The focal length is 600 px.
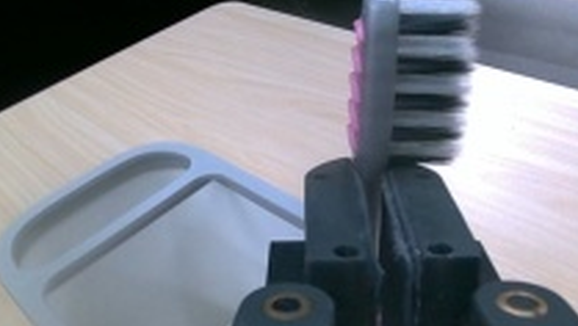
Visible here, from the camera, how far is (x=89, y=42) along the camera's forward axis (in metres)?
1.212

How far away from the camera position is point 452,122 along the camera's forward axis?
0.109m

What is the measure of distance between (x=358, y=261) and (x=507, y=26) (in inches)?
76.01

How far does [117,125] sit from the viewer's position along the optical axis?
1.592ft

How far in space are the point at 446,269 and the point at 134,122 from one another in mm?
433

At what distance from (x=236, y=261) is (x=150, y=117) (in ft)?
0.884

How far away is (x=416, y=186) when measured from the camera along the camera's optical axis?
9.7 cm

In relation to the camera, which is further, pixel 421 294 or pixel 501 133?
pixel 501 133

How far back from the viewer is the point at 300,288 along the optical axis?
74 mm

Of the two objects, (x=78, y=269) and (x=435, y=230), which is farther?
(x=78, y=269)

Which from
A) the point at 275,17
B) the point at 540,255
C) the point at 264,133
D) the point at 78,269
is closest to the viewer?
the point at 78,269

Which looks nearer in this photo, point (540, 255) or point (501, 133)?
point (540, 255)

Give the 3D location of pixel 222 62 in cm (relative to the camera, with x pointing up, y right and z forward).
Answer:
(9.0, -5.8, 54.0)

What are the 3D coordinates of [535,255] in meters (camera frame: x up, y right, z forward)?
(-0.046, 0.122, 0.292)

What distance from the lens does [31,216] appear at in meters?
0.208

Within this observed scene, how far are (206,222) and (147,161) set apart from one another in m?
0.032

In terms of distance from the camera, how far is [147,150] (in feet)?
0.746

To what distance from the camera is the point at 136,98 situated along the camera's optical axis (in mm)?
517

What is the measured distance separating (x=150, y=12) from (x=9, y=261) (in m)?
1.159

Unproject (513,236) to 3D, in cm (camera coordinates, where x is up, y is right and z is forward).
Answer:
(-3.8, 11.6, 30.5)

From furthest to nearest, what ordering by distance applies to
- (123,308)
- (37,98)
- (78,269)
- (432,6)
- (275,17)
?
(275,17)
(37,98)
(123,308)
(78,269)
(432,6)

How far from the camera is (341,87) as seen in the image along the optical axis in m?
0.463

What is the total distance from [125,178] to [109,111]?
29.8 centimetres
